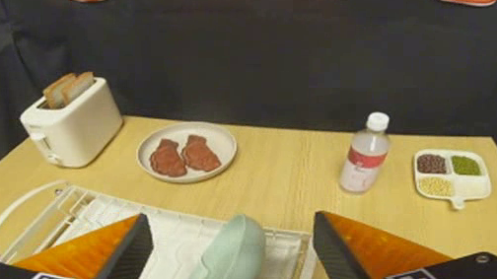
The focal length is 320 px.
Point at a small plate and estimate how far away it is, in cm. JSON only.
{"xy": [220, 141], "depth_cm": 62.3}
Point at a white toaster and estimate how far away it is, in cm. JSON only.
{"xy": [71, 131], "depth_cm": 54.1}
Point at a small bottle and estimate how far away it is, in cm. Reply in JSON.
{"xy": [369, 146], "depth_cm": 42.0}
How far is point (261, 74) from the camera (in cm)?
65.3
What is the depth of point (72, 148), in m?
0.554
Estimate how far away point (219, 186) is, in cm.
52.6
